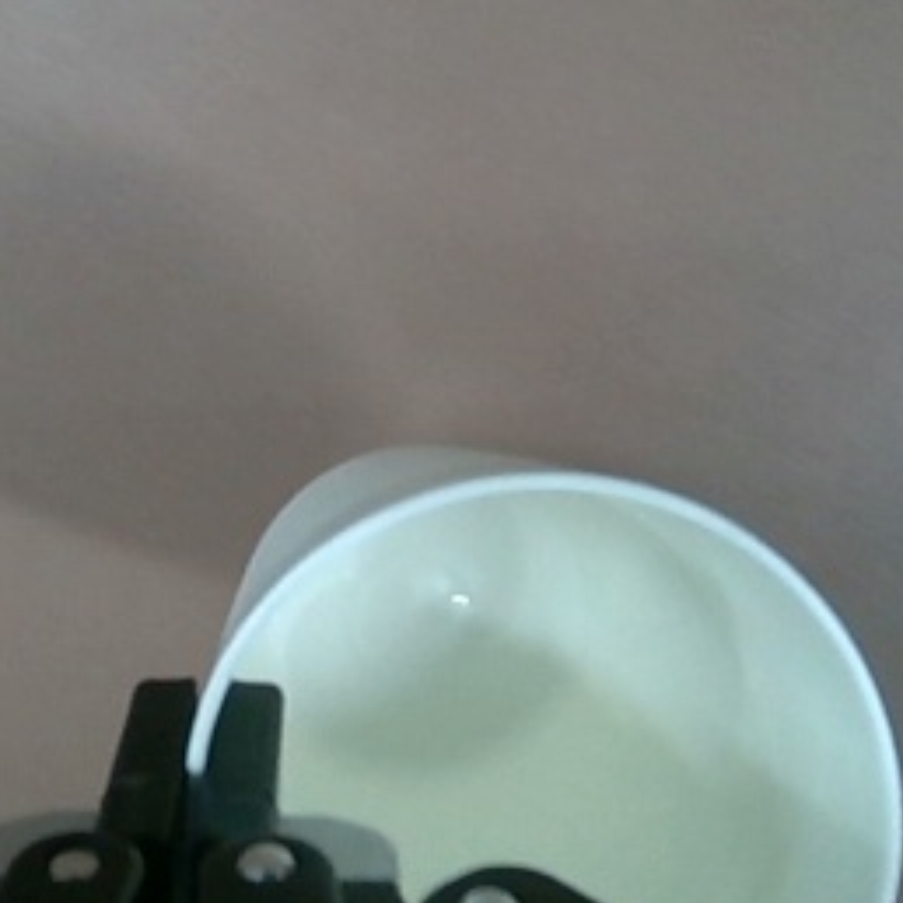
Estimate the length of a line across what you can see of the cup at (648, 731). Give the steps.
True size: about 7.6 cm
Edge pixels: (241, 602), (901, 811)
Size in pixels = sqrt((901 - 241)^2 + (811 - 602)^2) = 692 px
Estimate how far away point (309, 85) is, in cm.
27.0
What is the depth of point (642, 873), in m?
0.18
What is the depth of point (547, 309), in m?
0.27
